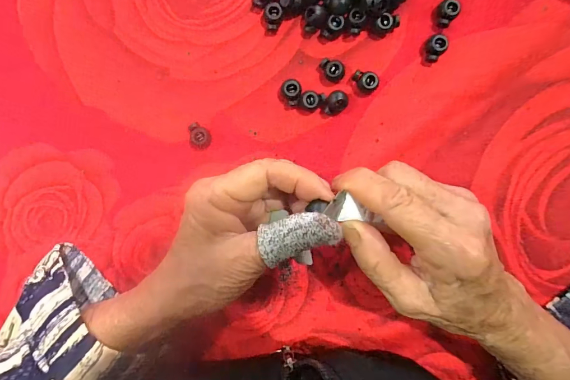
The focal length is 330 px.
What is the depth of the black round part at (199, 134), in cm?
24.8
